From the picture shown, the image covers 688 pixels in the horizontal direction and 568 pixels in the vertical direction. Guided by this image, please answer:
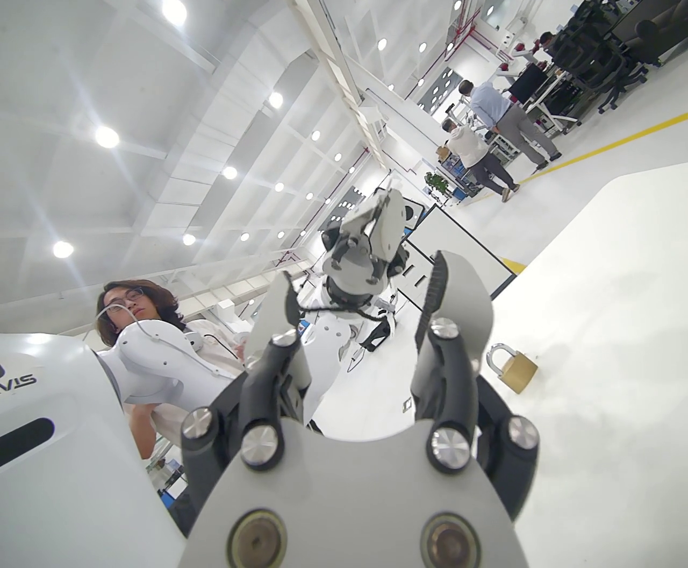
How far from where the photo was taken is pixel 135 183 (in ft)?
10.437

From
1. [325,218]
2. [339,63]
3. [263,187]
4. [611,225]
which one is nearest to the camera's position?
[611,225]

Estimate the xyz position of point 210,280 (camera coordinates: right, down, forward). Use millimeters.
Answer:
(-3199, 198, 5871)

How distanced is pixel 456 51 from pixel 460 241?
701.0cm

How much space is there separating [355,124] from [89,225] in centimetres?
564.9

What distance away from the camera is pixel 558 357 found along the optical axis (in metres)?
0.305

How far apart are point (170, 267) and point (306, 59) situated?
431.3cm

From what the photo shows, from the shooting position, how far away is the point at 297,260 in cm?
743.4

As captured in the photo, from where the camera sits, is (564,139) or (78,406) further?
(564,139)

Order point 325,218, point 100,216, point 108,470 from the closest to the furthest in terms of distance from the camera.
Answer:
point 108,470
point 100,216
point 325,218

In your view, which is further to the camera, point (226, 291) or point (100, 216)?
point (226, 291)

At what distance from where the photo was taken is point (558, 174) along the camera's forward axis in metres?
3.272

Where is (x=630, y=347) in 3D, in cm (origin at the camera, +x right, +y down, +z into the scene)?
(27.5, 7.4, 23.2)

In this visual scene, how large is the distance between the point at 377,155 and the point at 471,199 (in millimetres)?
2595

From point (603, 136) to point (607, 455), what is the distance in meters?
4.115

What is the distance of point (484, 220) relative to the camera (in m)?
4.679

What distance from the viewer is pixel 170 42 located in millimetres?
2394

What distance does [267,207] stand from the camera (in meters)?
5.728

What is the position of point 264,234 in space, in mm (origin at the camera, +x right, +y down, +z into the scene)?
(-2113, -946, 6476)

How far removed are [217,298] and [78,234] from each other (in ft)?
10.937

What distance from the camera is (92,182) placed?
275.5cm

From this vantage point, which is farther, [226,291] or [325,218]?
[325,218]

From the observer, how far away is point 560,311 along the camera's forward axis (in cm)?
36.0
